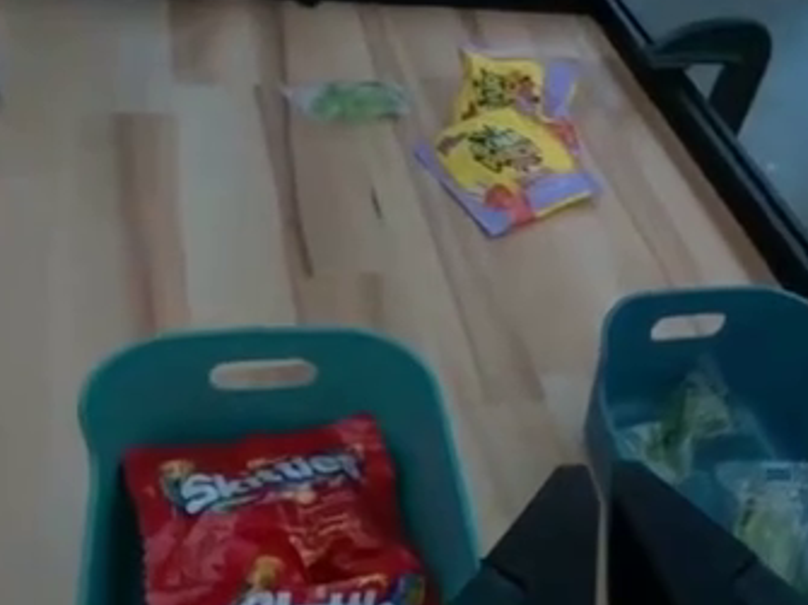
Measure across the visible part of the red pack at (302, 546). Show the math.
True span ≈ 7.4 cm
Edges: (145, 562), (404, 536)
Apparent span = sqrt((404 - 145)^2 + (562 - 536)^2) = 260 px
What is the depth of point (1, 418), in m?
0.27
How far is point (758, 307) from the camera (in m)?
0.32
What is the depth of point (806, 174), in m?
2.13
